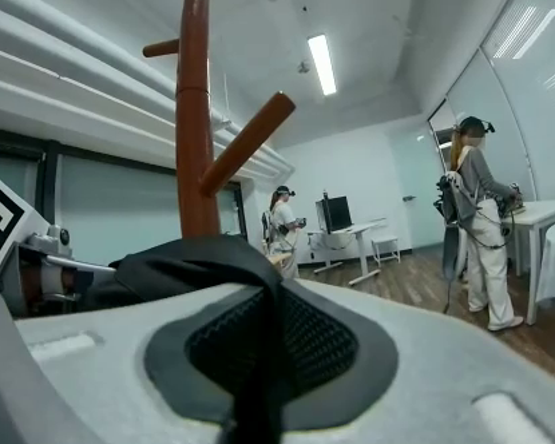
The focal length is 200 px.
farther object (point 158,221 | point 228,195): point 228,195
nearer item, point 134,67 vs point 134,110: point 134,67
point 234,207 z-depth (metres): 3.52
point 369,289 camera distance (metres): 2.73
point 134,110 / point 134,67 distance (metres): 0.54
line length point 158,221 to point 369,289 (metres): 2.83
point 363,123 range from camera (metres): 3.73
